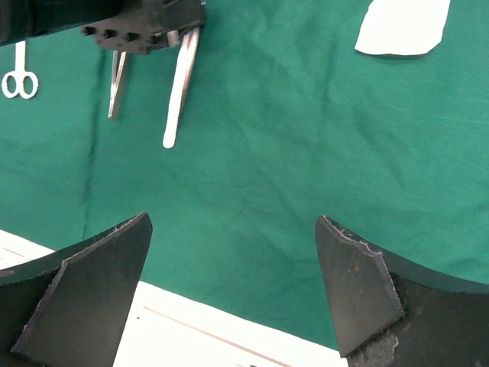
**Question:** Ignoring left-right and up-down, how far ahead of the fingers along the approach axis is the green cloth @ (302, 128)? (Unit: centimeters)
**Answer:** approximately 11.0 cm

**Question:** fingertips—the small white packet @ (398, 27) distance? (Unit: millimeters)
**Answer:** approximately 187 mm

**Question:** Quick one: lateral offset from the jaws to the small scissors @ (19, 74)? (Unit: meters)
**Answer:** left 0.254 m

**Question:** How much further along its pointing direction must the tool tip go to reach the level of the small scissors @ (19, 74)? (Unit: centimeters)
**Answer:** approximately 23.3 cm

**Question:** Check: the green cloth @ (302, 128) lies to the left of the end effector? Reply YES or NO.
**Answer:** NO

